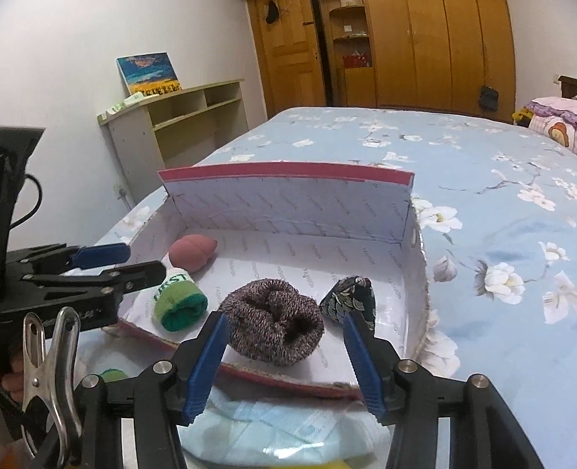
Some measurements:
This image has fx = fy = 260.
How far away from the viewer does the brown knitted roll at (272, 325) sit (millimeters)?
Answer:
145
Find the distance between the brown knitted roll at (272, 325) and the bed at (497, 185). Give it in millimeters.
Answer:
500
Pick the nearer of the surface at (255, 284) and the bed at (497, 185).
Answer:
surface at (255, 284)
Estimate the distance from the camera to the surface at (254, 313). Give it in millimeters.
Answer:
152
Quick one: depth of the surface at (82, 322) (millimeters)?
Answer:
98
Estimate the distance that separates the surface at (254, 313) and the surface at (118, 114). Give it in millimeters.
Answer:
1474
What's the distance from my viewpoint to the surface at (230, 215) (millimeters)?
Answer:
293
